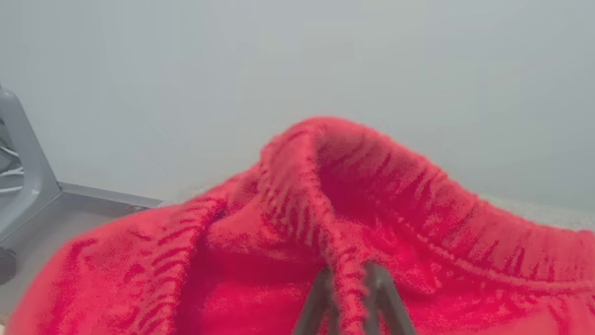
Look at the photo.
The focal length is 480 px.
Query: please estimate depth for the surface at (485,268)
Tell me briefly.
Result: Maybe 12.2 cm.
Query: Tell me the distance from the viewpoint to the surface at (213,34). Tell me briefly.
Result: Roughly 61.8 cm.
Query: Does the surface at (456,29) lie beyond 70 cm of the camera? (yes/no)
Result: no
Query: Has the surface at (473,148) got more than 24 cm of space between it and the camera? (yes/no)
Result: yes
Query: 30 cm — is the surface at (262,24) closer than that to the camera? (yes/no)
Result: no
